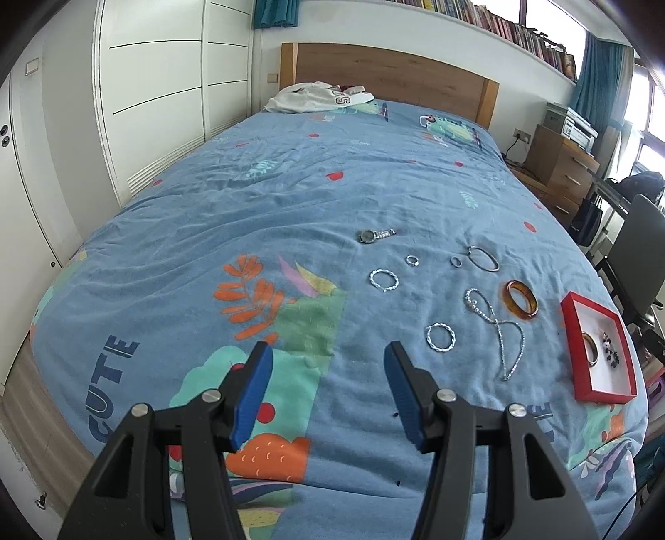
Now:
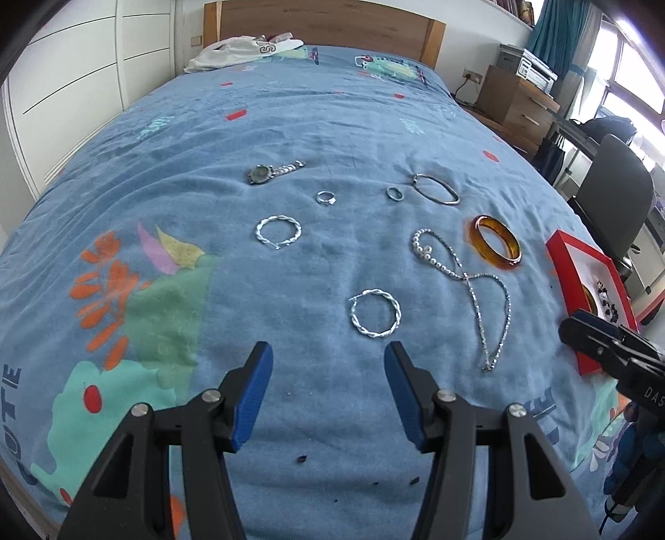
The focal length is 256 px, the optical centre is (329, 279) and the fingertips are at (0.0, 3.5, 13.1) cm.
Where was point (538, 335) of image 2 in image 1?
[542, 364]
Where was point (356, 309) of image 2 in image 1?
[430, 333]
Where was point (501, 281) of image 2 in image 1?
[519, 326]
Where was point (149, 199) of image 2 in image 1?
[283, 238]
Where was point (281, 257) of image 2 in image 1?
[387, 297]
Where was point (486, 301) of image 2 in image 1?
[507, 338]
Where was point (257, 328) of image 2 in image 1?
[373, 337]
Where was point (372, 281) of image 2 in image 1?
[439, 318]
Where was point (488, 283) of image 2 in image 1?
[510, 326]
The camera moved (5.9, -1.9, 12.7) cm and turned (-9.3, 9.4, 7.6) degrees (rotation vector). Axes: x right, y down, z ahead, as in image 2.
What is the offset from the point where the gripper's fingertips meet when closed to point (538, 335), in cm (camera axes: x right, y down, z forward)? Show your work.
Same point in image 1: (542, 364)
Lens distortion: too large to triangulate
Depth by eye ≈ 18.7 cm
Right of the camera ≈ 20.9 cm
Down from the camera ≈ 5.6 cm
From the fingertips = (right, down, depth) - fingertips = (20.9, 5.6, 18.7) - (0.0, 3.5, 13.1) = (20.9, 2.1, 5.6) cm
Is that point where the fingertips would close? no
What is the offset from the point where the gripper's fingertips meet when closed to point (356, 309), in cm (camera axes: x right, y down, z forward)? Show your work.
Same point in image 1: (430, 333)
Lens distortion: too large to triangulate
Depth by eye ≈ 19.1 cm
Right of the camera = (x - centre x) * depth / focal length = (356 - 329) * 19.1 / 256 = 2.0 cm
Down from the camera = (y - centre y) * depth / focal length = (309 - 279) * 19.1 / 256 = 2.2 cm
From the fingertips = (right, down, depth) - fingertips = (2.0, 2.2, 19.1) - (0.0, 3.5, 13.1) = (2.0, -1.3, 6.0) cm
Is that point where the fingertips would close? no
